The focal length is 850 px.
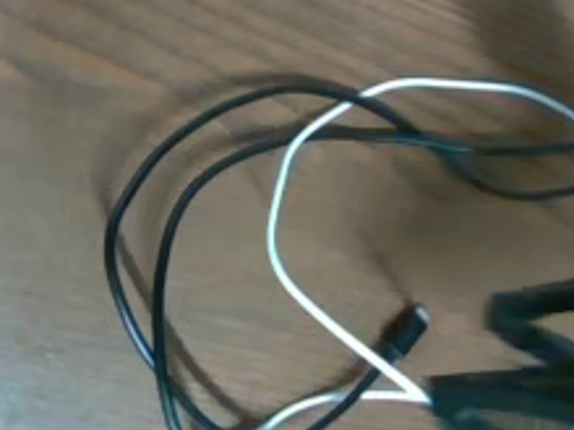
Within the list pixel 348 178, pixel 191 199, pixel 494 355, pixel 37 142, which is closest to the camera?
pixel 37 142

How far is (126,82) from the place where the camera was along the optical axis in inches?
13.80

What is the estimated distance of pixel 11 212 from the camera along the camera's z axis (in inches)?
13.06

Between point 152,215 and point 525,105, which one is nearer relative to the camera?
point 152,215

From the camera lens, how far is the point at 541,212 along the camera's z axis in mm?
425

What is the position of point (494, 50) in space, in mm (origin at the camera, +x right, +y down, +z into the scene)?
(101, -81, 420)

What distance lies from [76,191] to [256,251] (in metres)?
0.081

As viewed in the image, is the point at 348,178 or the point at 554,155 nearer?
the point at 348,178

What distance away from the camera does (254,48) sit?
14.68 inches

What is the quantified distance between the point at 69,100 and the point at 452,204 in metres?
0.184

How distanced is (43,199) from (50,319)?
0.048 metres

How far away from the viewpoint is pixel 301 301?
376 mm

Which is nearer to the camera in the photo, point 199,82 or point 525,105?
point 199,82

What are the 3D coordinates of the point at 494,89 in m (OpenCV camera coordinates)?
(0.101, -0.061, 0.418)

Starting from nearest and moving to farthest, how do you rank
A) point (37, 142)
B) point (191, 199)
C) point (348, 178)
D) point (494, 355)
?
point (37, 142), point (191, 199), point (348, 178), point (494, 355)

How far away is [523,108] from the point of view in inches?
16.69

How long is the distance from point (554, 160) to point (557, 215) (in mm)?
27

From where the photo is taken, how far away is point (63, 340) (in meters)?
0.338

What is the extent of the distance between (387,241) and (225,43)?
0.116 meters

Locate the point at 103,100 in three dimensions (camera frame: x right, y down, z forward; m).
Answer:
(-0.077, -0.048, 0.347)

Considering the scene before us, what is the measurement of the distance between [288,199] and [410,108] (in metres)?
0.076

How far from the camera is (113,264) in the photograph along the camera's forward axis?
1.130 ft

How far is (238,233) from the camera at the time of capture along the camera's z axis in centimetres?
36.6
